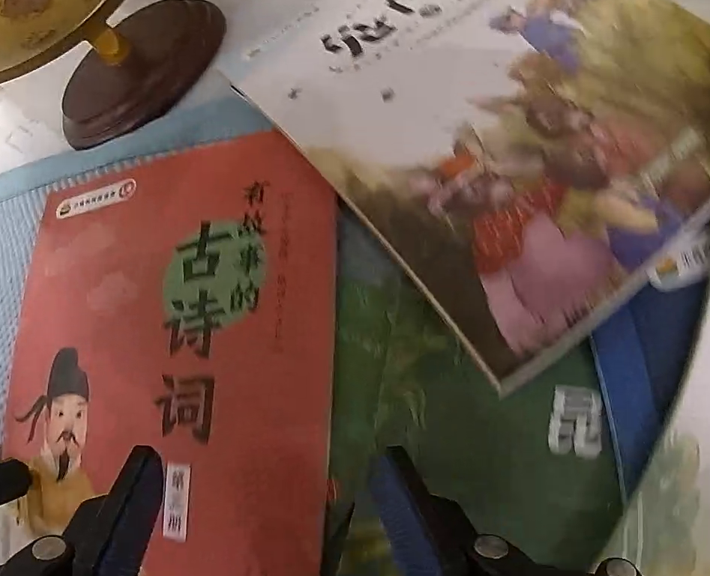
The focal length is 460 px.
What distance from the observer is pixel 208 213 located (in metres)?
0.203

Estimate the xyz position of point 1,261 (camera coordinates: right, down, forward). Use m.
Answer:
(-0.238, -0.026, 0.249)

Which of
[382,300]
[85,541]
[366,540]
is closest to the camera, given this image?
[85,541]

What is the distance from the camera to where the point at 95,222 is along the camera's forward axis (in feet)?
0.738

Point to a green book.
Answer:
(455, 446)

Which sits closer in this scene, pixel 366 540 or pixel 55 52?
pixel 366 540

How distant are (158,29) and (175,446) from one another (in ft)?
0.952

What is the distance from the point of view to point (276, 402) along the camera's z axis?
6.33 inches

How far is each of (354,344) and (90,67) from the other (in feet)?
0.983

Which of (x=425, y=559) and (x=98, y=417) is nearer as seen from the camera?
(x=425, y=559)

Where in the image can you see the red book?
(185,378)

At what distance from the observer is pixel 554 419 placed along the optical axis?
0.441 ft

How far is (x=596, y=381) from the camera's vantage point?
0.443 ft

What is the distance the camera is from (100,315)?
200mm

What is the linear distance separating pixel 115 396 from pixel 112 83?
0.713 ft

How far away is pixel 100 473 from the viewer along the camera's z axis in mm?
168

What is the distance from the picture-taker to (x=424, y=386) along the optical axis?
0.491 ft

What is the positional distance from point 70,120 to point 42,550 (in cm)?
30.1

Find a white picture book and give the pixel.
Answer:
[507,138]

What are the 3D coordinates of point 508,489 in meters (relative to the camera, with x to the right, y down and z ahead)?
(0.051, 0.060, 0.130)
